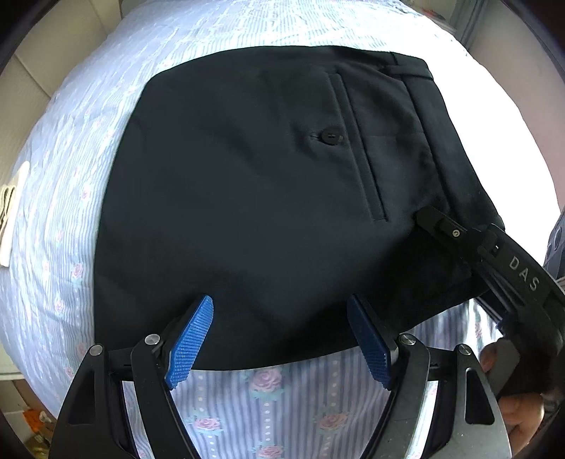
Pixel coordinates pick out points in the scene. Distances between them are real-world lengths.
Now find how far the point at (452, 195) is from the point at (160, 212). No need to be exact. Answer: 22 cm
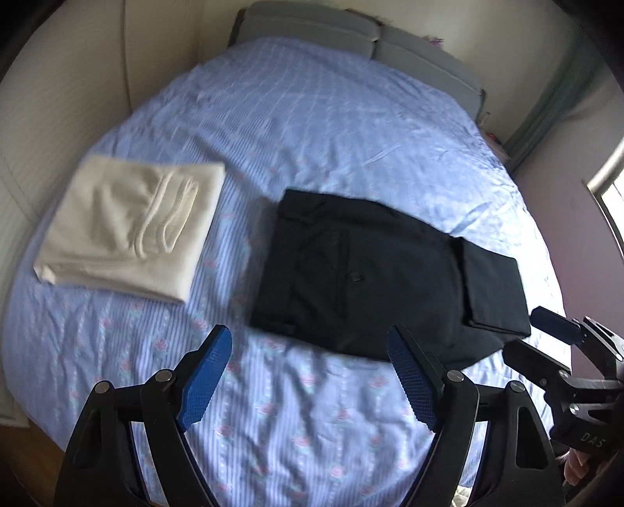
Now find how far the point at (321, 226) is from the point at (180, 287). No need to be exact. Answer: 22 cm
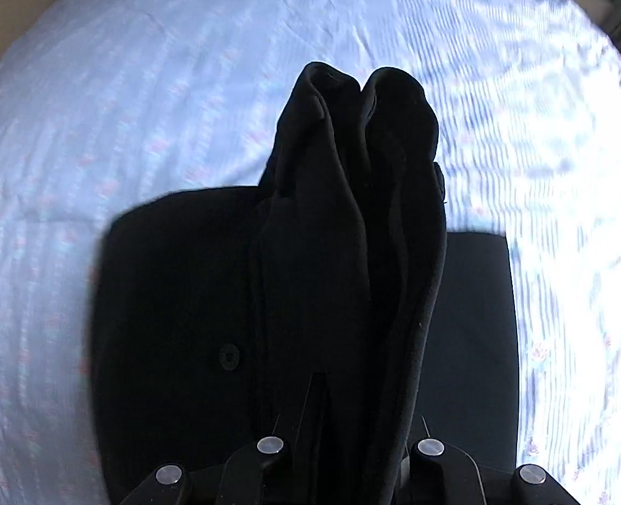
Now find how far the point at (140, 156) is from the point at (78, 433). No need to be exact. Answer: 29 cm
